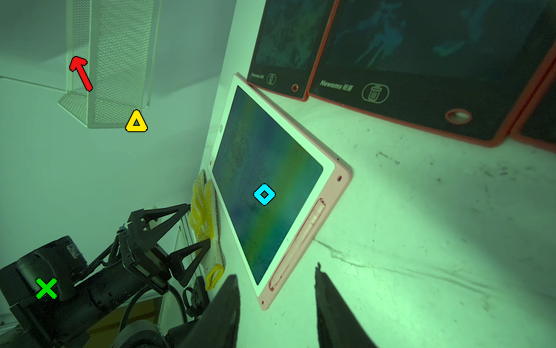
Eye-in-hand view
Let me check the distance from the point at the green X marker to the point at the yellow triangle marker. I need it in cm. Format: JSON {"estimate_cm": 23}
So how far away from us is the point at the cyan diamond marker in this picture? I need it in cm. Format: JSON {"estimate_cm": 25}
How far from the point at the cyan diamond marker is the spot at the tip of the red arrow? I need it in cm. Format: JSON {"estimate_cm": 37}
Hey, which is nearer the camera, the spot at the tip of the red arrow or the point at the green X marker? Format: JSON {"estimate": "point at the green X marker"}
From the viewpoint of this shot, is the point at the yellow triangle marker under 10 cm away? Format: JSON {"estimate": false}
